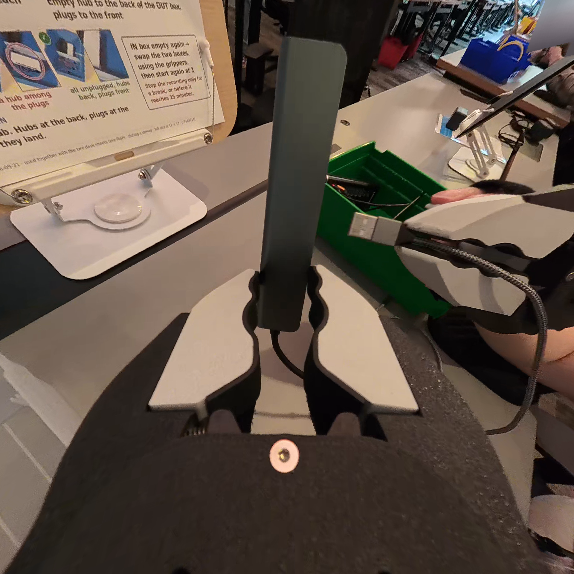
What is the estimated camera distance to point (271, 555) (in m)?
0.038

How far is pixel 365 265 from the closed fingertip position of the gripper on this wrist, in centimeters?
30.0

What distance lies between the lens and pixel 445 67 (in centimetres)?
137.9

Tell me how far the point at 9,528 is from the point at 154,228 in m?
0.338

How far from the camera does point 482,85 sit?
4.314 feet

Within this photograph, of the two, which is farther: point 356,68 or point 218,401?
point 356,68

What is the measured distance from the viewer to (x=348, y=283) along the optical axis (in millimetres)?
409

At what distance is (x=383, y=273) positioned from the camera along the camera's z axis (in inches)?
15.48

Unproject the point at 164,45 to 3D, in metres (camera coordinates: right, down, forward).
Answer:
(-0.122, -0.239, 0.239)

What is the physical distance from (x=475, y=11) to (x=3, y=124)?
686.2 cm

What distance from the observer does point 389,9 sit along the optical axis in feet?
3.651

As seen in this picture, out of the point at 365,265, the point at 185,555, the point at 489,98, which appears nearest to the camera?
the point at 185,555

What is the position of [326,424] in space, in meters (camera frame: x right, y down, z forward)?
(0.046, 0.162, 0.283)

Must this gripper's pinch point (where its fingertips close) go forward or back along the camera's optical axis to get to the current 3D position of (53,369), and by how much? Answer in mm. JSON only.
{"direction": "forward", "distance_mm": 112}

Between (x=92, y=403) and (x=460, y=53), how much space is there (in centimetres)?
249.1

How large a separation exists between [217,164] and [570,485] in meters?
0.934

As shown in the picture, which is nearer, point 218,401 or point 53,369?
point 218,401

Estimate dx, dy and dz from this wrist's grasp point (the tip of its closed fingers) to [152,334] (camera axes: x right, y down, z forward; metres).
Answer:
(-0.165, 0.067, 0.152)

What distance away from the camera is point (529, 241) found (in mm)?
129

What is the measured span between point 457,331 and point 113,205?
571 mm

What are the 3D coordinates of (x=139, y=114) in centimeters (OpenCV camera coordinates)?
(-14.9, -17.5, 24.4)

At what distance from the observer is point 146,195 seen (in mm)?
405

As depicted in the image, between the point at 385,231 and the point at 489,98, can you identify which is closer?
the point at 385,231

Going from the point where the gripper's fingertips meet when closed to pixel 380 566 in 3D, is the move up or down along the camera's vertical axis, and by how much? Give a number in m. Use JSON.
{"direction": "down", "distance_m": 0.051}

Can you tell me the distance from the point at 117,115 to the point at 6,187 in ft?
0.367

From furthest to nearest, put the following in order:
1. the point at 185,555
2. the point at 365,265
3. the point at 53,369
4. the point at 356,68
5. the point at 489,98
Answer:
the point at 489,98, the point at 356,68, the point at 365,265, the point at 53,369, the point at 185,555

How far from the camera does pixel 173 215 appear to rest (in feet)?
1.298
